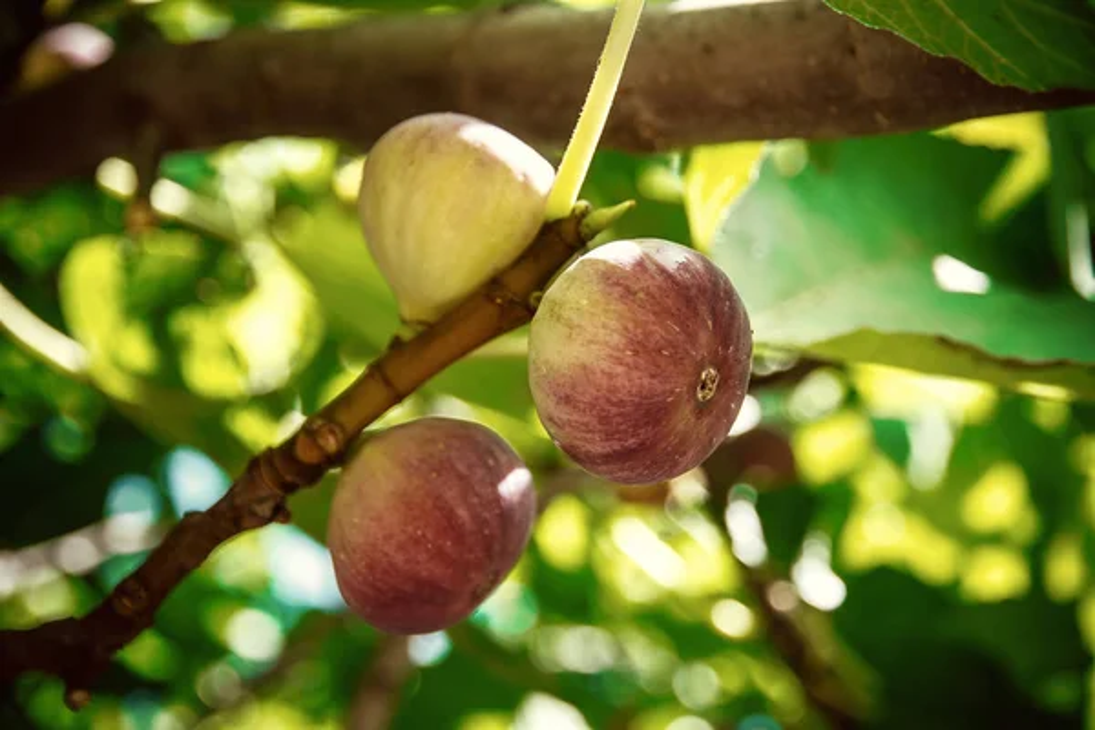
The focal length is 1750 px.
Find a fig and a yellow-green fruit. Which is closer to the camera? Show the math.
Fig: at (639, 360), depth ≈ 32.4 cm
Yellow-green fruit: at (449, 207), depth ≈ 36.2 cm
Depths: 32.4 < 36.2
Closer to the camera: fig
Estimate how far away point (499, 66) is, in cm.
48.5
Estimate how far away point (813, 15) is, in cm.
41.7
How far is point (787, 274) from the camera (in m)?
0.492
